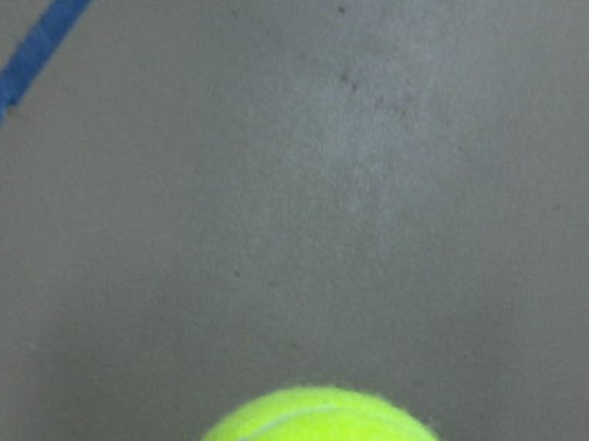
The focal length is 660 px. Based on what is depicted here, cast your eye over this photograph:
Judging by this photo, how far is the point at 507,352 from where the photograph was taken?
0.720ft

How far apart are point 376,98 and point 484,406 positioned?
108 millimetres

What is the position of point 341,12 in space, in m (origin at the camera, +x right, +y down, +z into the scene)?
(0.016, -0.073, 0.235)

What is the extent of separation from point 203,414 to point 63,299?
0.06 m

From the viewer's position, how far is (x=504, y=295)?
224 mm

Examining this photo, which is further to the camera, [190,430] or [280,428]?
[190,430]

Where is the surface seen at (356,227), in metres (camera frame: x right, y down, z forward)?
(0.020, 0.002, 0.218)

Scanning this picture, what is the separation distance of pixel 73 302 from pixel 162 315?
27 millimetres

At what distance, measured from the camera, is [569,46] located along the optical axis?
252mm

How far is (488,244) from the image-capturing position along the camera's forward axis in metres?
0.23

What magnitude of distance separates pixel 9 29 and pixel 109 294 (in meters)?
0.09

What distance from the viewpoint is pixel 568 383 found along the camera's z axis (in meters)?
0.22

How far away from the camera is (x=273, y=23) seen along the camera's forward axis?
22.8 centimetres

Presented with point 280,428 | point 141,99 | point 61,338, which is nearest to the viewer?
point 280,428

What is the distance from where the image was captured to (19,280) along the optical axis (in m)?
0.19

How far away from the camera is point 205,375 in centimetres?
19.6

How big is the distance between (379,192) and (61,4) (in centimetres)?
12.1

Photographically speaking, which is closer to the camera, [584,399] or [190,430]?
[190,430]

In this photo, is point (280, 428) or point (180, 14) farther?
point (180, 14)

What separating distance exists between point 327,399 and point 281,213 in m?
0.08

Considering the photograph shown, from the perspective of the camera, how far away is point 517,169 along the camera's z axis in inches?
9.29

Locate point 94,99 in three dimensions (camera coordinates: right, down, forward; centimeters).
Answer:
(-6.4, -3.9, 20.8)

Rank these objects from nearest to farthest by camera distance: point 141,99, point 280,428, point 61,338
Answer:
point 280,428
point 61,338
point 141,99
